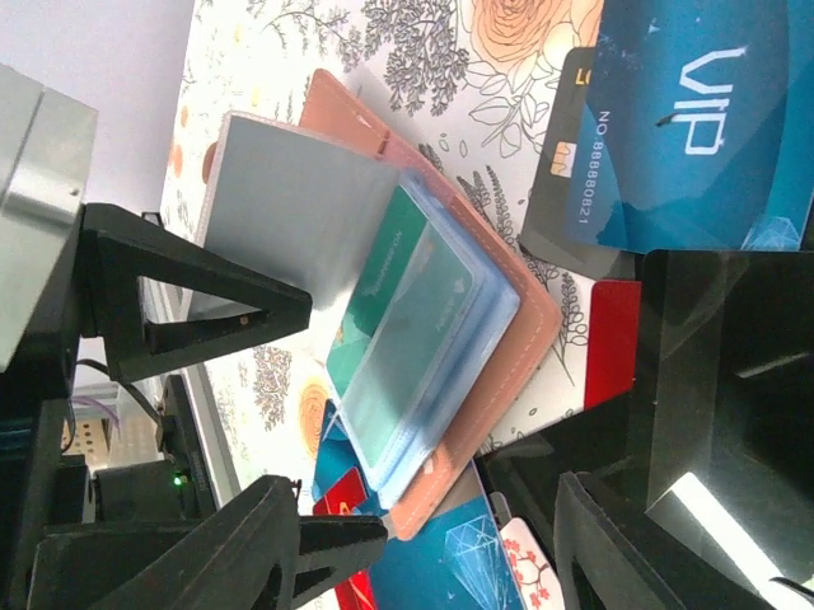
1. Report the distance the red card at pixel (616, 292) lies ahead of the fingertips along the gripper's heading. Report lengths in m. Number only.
0.047
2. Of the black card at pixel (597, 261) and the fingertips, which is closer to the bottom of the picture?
The fingertips.
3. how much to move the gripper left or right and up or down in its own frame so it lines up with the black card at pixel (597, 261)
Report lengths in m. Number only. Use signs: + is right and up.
[0.039, 0.026]
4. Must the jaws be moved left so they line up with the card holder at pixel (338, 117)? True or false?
True.
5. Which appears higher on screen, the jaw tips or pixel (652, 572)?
The jaw tips.
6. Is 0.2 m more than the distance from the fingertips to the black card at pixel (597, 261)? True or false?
True.
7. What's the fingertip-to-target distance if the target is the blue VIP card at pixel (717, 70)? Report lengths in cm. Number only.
10.1
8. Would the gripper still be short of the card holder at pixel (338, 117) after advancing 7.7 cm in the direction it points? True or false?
True.
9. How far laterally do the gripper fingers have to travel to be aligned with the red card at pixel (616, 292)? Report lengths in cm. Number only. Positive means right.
4.2
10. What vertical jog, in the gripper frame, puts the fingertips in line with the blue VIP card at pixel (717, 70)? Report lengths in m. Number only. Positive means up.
0.068
